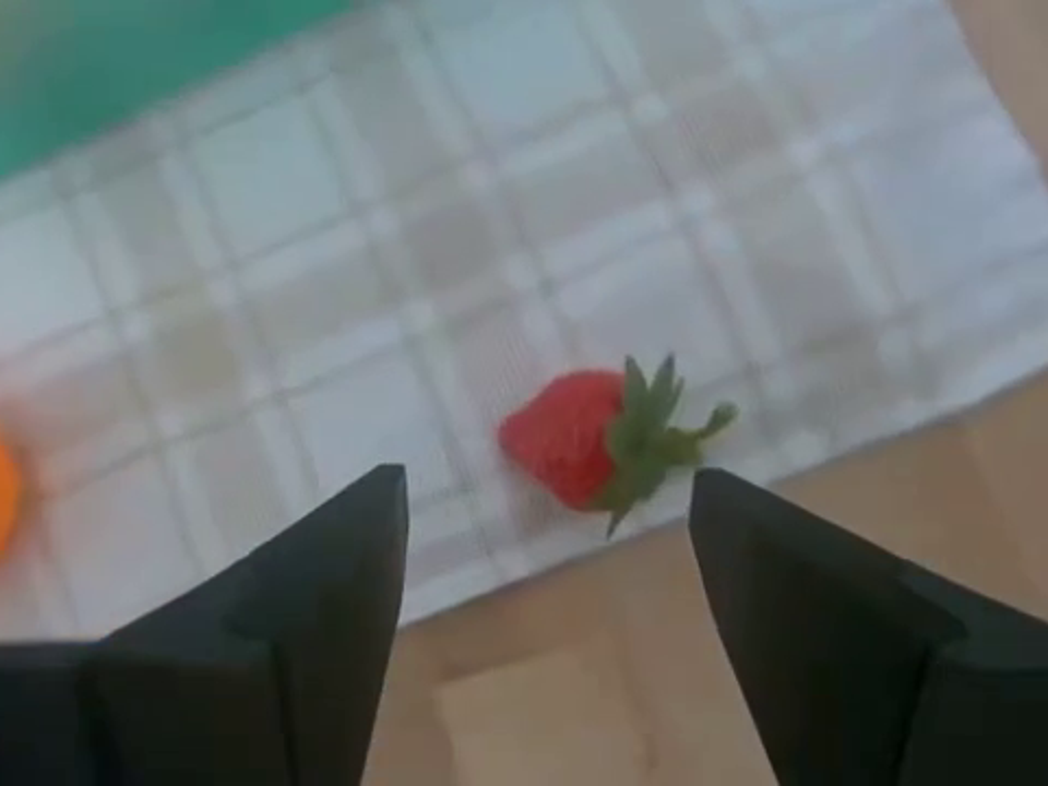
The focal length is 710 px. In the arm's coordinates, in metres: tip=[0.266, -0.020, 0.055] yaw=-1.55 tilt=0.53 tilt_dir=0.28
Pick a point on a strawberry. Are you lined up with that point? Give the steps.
Strawberry: at (601, 437)
Where the gripper would land: (570, 507)
Gap right in the picture ≈ 0.007 m
Gap up in the picture ≈ 0.016 m
Picture right, in the arm's axes = (cos(yaw), sin(yaw)) = (cos(-1.55), sin(-1.55)) = (0.021, -1.000)
Picture up, in the arm's axes = (-sin(yaw), cos(yaw)) = (1.000, 0.021)
Move = gap right · picture right + gap up · picture up = 0.007 · (0.021, -1.000) + 0.016 · (1.000, 0.021) = (0.016, -0.007) m
Target = tip + move = (0.266, -0.020) + (0.016, -0.007) = (0.282, -0.027) m
Length of the move = √(0.016² + (-0.007)²) = 0.017 m
Lined up (within 0.02 m)? 0.017 < 0.02, so yes
